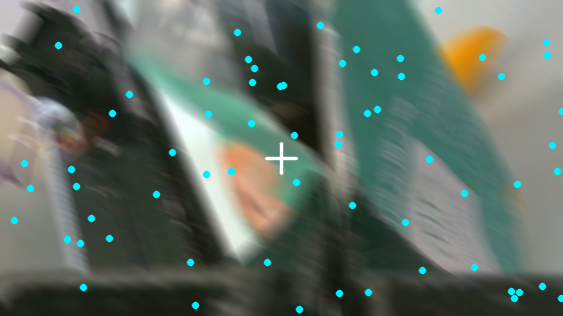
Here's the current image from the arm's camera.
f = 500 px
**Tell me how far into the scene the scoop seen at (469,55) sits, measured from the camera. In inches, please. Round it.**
19 inches

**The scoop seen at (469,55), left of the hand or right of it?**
right

